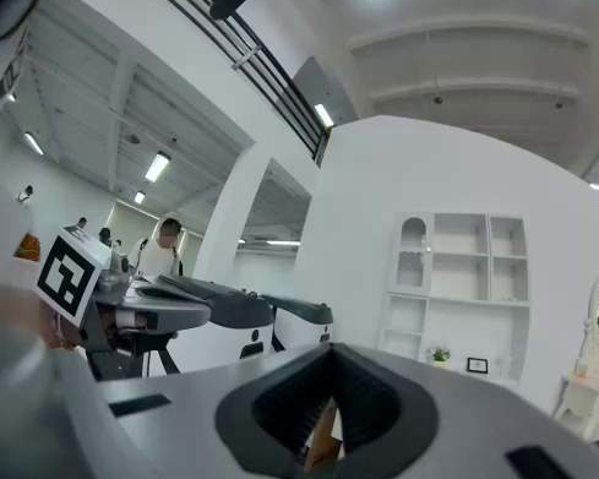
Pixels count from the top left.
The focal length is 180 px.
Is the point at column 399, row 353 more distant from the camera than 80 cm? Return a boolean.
true
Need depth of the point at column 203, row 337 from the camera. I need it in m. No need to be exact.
Its depth is about 0.64 m.
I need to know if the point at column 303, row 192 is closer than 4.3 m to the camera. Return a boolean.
true
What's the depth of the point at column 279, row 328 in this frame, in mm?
It's 1148 mm away.
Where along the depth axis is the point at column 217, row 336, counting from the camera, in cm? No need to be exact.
Maybe 65 cm.
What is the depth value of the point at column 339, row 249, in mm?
1835 mm.
